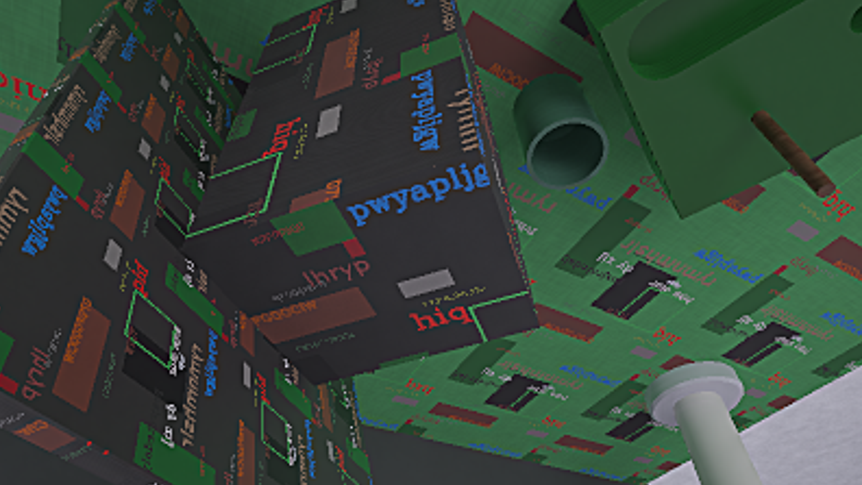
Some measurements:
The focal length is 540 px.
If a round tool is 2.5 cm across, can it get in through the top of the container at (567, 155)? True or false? True.
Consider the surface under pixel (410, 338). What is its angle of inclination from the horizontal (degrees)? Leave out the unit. 0
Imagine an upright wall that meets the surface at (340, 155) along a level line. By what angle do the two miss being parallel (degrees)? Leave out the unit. 0
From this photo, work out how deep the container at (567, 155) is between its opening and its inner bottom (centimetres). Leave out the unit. 4.5
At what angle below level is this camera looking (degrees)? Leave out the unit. 49
